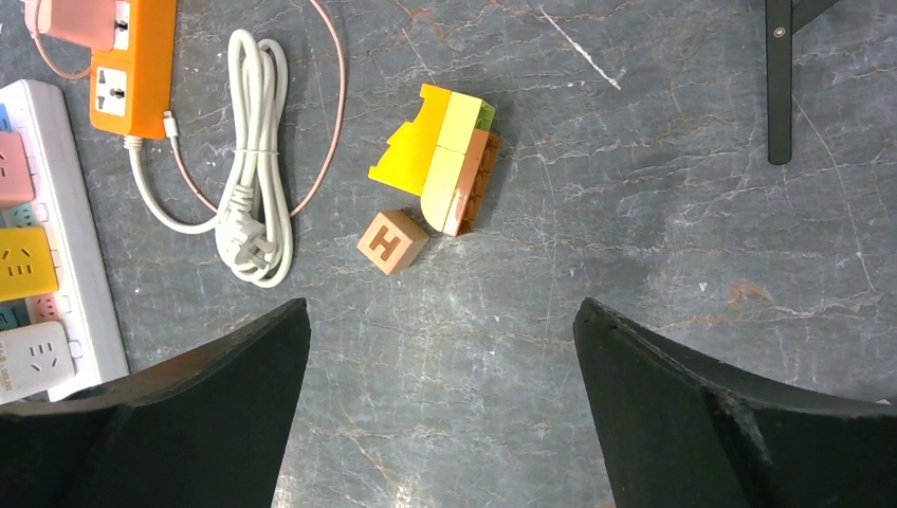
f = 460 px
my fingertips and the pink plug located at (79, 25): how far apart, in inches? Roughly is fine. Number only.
14
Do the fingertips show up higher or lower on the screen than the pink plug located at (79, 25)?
lower
